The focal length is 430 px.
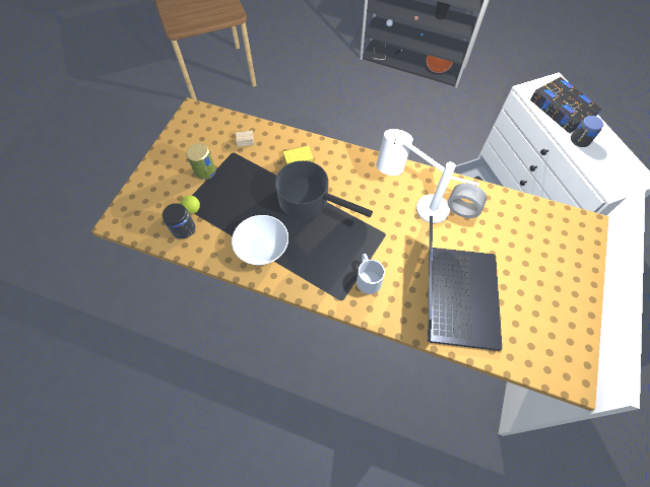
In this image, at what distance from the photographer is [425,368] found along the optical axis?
6.253 feet

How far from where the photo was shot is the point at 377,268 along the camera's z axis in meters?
1.291

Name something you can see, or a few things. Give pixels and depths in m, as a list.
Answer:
- pot [307,189]: 1.473 m
- can [200,160]: 1.406 m
- mug [393,152]: 1.283 m

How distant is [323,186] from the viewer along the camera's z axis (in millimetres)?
1467

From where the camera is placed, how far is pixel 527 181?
202.4cm

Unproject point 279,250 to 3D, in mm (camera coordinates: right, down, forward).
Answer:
(-141, 21, 1351)

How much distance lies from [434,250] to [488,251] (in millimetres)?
174

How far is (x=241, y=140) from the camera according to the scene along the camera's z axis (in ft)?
5.055

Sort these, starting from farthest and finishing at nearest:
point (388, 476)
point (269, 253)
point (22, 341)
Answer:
point (22, 341) → point (388, 476) → point (269, 253)

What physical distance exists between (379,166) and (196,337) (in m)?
1.187

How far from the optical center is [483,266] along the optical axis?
1.330m

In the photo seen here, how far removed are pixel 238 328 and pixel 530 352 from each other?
1.251m

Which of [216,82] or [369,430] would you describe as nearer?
[369,430]

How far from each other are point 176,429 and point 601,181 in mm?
1982

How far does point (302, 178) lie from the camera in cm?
149.1

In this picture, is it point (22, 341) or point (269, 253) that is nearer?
point (269, 253)

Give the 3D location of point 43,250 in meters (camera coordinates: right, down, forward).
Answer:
(-1.422, 0.033, 2.180)

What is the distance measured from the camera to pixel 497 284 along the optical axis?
4.272 ft
